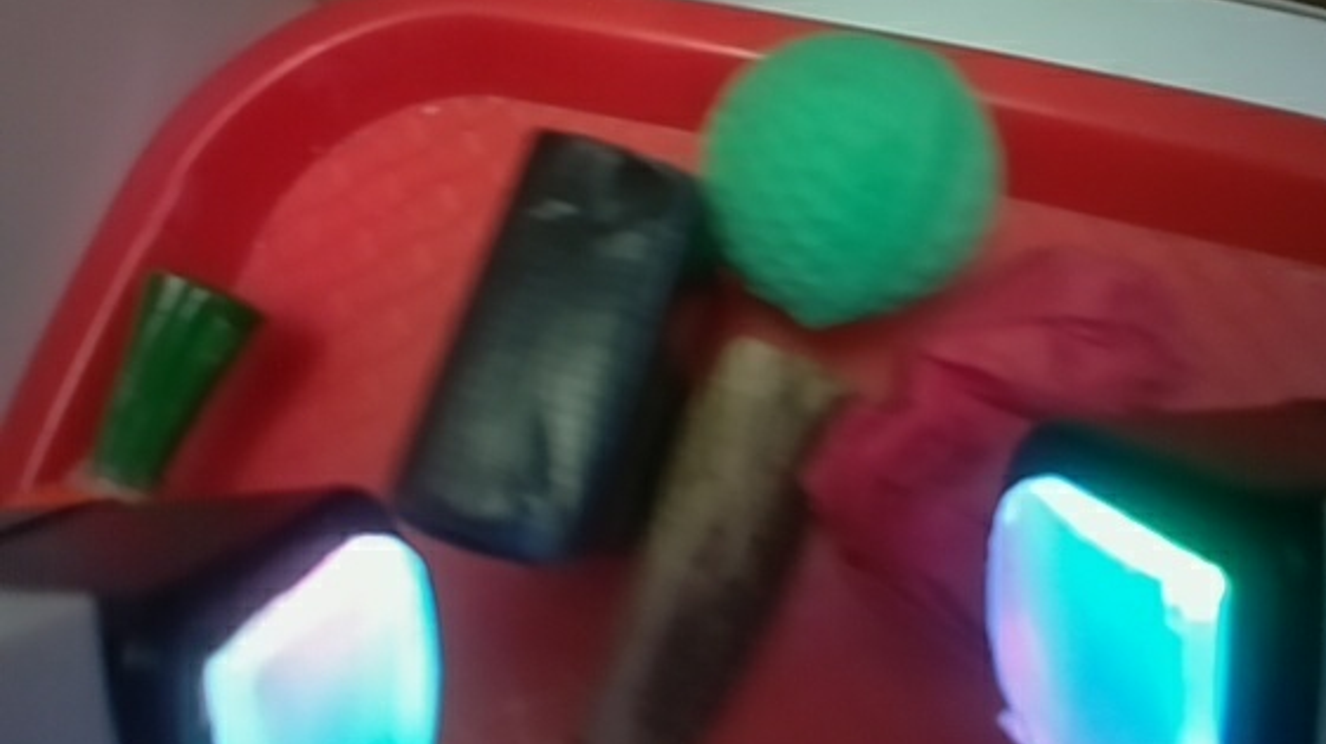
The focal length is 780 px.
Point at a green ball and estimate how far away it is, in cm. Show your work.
Location: (854, 164)
Opposite edges: (806, 38), (895, 305)
Apparent size = sqrt((895 - 806)**2 + (305 - 38)**2) = 281 px
True size ~ 3.7 cm
Distance from the camera = focal length * true size / apparent size = 780 * 3.7 / 281 = 10.3 cm
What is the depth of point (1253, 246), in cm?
12.7
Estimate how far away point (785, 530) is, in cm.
10.5
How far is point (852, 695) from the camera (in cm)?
10.7
